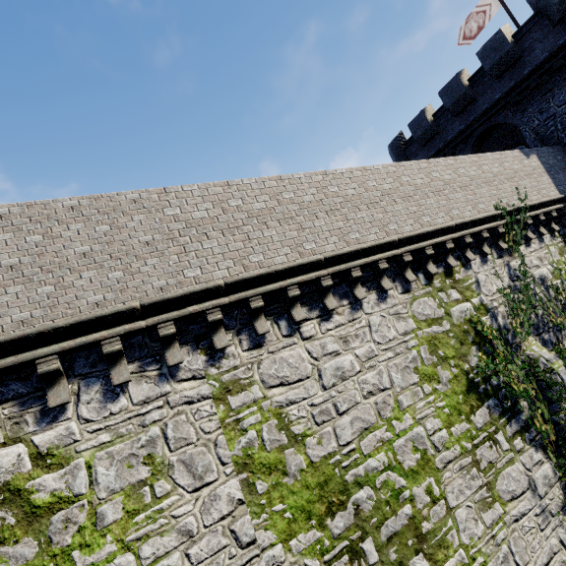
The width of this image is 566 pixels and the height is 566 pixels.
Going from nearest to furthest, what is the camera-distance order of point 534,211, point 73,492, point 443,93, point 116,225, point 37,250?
point 73,492 < point 37,250 < point 116,225 < point 534,211 < point 443,93

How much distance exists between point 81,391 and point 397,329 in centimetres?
760

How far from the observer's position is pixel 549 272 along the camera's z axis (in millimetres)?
12665

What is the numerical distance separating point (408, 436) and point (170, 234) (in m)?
7.45

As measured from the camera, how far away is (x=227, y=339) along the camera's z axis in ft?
22.8

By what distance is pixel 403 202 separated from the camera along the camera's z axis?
392 inches

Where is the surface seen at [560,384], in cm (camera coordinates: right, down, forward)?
(842, 308, 986)

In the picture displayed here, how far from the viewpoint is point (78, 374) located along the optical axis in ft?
18.7

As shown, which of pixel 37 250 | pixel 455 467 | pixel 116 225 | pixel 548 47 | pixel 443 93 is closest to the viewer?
pixel 37 250

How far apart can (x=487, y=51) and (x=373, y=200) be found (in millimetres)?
14416

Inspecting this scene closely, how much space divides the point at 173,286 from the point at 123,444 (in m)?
3.01

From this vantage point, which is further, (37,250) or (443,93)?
(443,93)

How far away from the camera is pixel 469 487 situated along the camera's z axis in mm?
8086

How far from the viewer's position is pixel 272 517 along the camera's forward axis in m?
6.16

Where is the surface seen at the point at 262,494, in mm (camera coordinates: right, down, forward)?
(-422, 4183, 6223)

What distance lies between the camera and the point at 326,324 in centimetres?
805

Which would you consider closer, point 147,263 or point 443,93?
point 147,263

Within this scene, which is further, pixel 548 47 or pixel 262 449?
pixel 548 47

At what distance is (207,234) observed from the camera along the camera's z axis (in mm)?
7037

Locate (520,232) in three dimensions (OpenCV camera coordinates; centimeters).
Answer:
(938, -199, 1280)

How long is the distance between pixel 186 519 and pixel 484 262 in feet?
38.2

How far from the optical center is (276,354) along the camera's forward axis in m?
7.27

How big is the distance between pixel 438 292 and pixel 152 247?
8.37m
